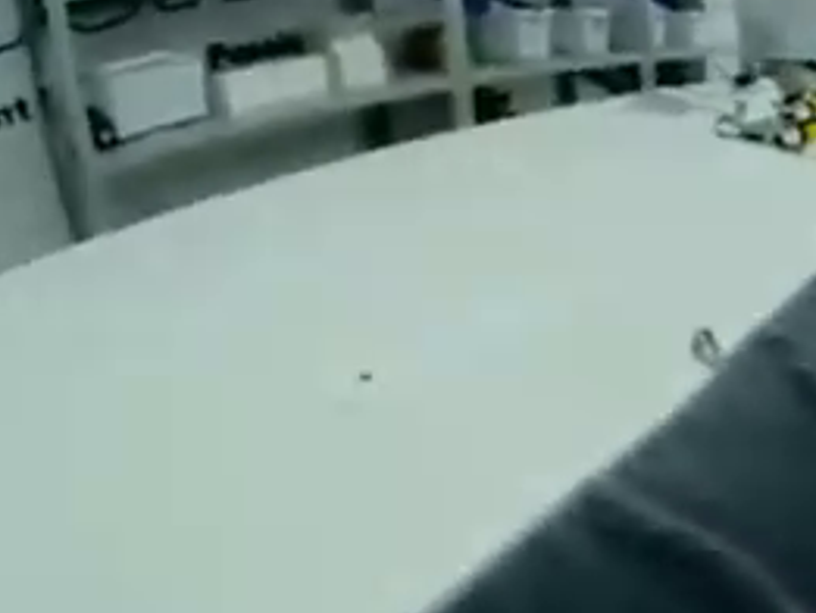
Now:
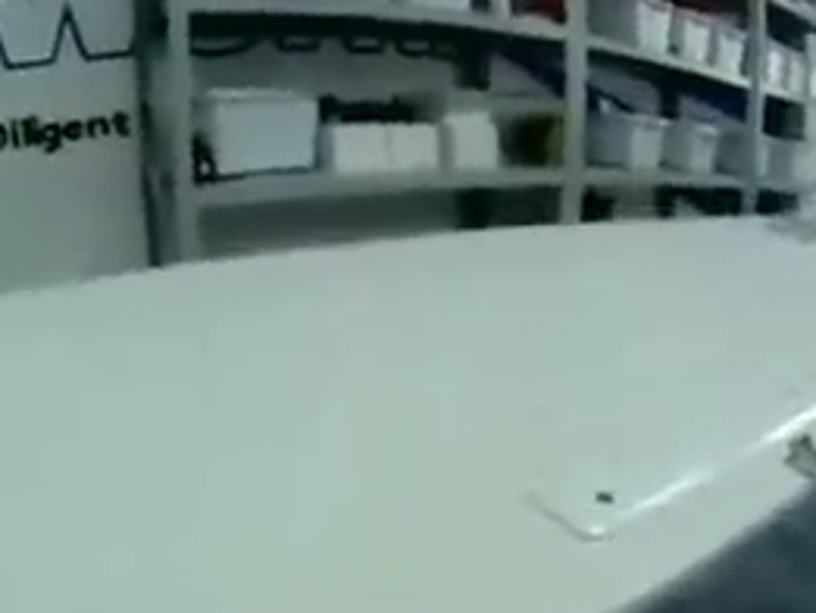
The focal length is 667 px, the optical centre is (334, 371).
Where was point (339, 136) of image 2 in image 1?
[229, 81]
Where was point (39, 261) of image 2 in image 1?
out of view
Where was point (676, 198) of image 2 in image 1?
[576, 81]
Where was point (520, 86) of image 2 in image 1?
[403, 1]
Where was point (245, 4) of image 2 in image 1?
out of view
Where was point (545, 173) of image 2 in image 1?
[435, 81]
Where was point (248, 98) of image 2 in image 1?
[136, 65]
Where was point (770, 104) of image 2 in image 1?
out of view
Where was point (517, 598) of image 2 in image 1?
[298, 455]
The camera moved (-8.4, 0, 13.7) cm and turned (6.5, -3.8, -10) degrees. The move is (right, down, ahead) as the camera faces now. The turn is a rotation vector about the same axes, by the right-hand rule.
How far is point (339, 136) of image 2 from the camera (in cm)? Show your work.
Same point in image 1: (229, 81)
Lens distortion: too large to triangulate
Estimated depth: about 223.5 cm
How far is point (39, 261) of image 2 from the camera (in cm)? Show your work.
Same point in image 1: out of view, so can't triangulate
Estimated depth: about 220.4 cm
